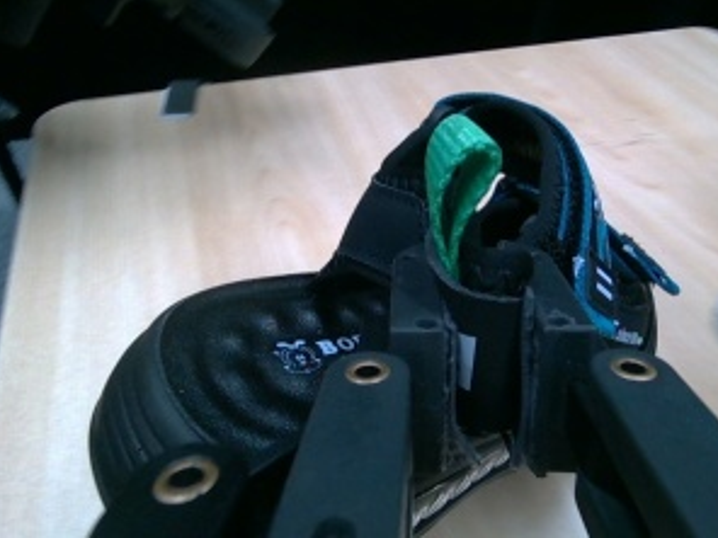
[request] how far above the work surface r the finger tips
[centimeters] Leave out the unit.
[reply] 11.4
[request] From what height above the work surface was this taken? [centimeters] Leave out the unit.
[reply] 19.7
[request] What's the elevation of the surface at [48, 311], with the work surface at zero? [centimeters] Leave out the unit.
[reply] 0.0
